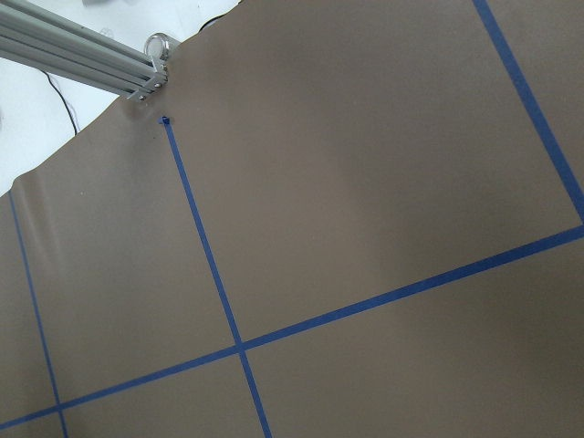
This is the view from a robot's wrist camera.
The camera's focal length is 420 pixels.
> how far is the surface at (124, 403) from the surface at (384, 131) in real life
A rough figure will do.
54 centimeters
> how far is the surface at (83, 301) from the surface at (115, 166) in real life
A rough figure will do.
22 centimeters
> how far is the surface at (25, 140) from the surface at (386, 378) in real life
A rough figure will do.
92 centimeters
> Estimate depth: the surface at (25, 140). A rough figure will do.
I'd estimate 93 centimeters.
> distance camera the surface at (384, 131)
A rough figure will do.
44 centimeters or so.
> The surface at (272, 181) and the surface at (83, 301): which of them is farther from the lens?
The farther one is the surface at (83, 301).
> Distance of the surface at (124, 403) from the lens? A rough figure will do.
Around 62 centimeters.
